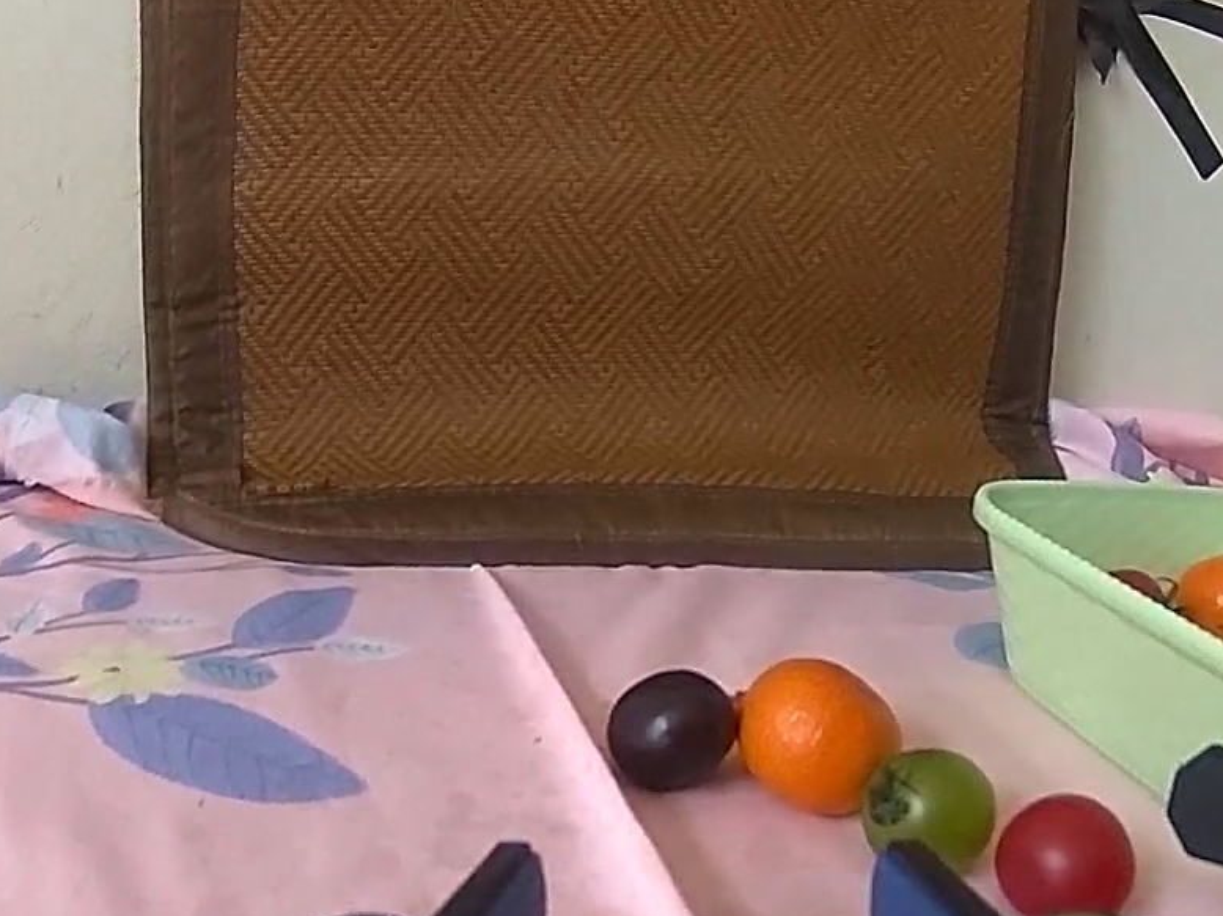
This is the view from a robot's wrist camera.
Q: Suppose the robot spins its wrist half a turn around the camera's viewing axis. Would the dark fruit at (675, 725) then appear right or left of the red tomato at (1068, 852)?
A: right
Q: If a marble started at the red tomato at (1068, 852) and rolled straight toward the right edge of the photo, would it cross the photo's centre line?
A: no
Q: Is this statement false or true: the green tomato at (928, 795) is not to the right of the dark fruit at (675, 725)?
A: false
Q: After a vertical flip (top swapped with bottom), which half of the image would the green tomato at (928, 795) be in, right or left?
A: right
